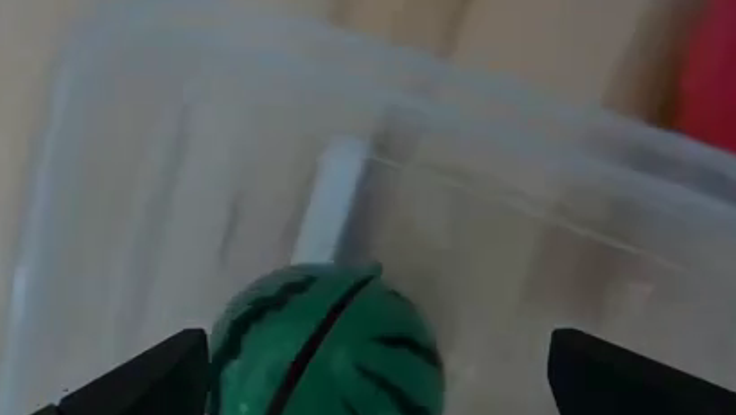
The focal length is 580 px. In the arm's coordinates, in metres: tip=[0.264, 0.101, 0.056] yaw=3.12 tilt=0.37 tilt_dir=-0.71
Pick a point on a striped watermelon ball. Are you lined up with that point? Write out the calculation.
Striped watermelon ball: pixel (324, 405)
Spot straight below the gripper: (398, 344)
Error right in the image ≈ -0.013 m
Error up in the image ≈ -0.010 m
Image right, in the arm's axes = (cos(yaw), sin(yaw)) = (cos(3.12), sin(3.12)) = (-1.000, 0.022)
Image up, in the arm's axes = (-sin(yaw), cos(yaw)) = (-0.022, -1.000)
Move = error right × image right + error up × image up = -0.013 × (-1.000, 0.022) + (-0.010) × (-0.022, -1.000) = (0.013, 0.010) m
New position = tip + move = (0.264, 0.101) + (0.013, 0.010) = (0.277, 0.111) m
Distance to move = √(0.013² + 0.010²) = 0.016 m
Lined up (within 0.02 m)? 0.016 < 0.02, so yes
